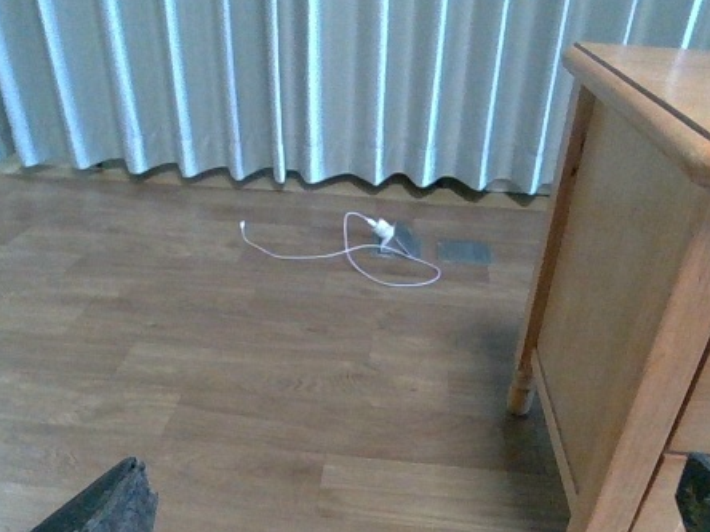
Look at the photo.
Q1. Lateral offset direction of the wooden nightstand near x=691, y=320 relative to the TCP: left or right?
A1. Right

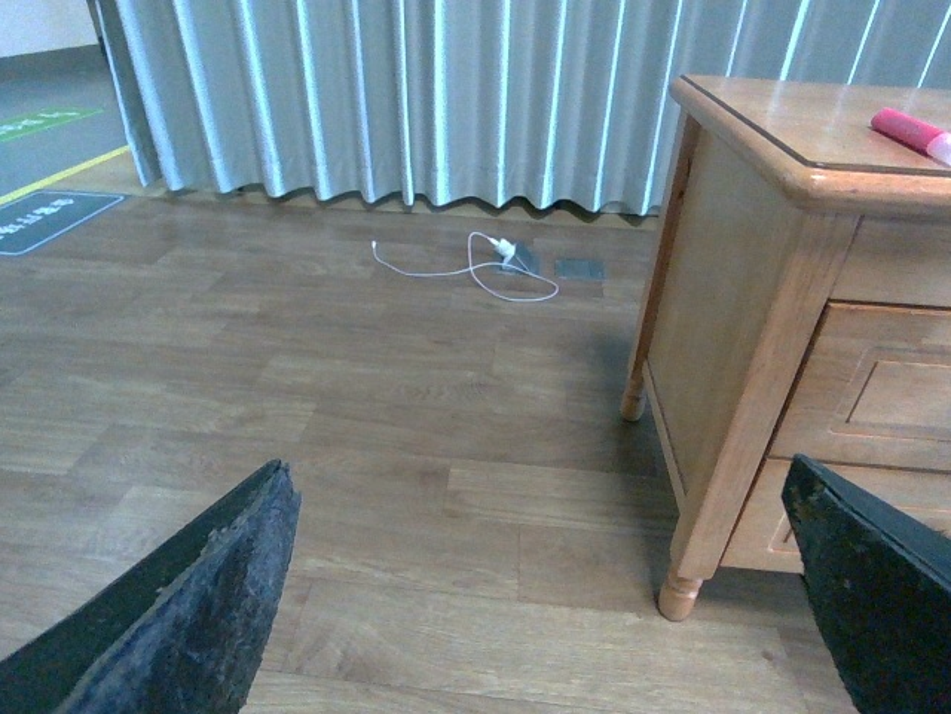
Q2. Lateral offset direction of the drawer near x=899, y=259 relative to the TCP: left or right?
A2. Right

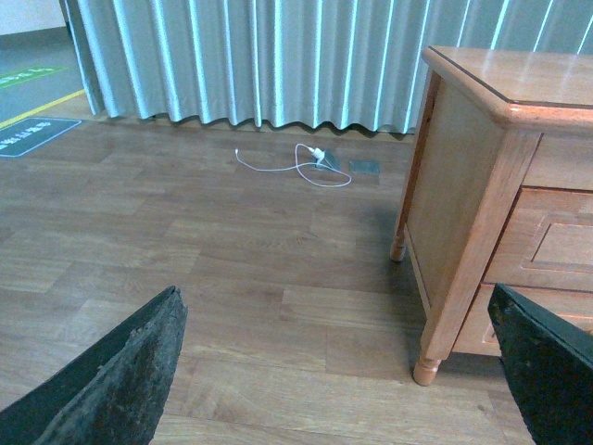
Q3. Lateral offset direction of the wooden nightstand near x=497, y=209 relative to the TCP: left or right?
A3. Right

